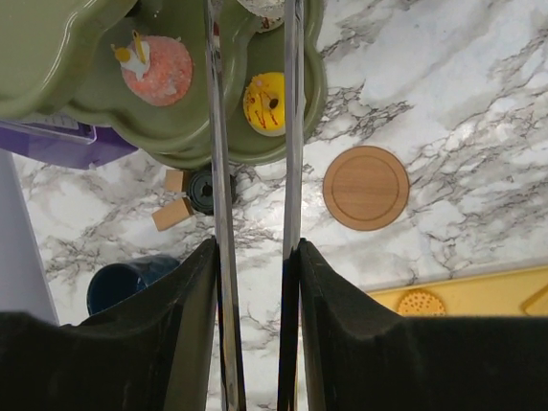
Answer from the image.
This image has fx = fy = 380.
* **Euclidean the surface at (152, 374)–the surface at (17, 50):** 23.2 cm
* **measured depth of the surface at (362, 245):** 40.7 cm
* **closest between the surface at (436, 329) and the surface at (17, 50):** the surface at (436, 329)
* **nearer item, the surface at (388, 227) vs the surface at (152, 374):** the surface at (152, 374)
* **the surface at (514, 259) depth:** 36.1 cm
* **the surface at (444, 85) ↔ the surface at (514, 259) distance:** 18.5 cm
* **the surface at (388, 227) ↔ the surface at (436, 329) distance:** 38.0 cm
* **the surface at (444, 85) depth (from camera):** 37.5 cm
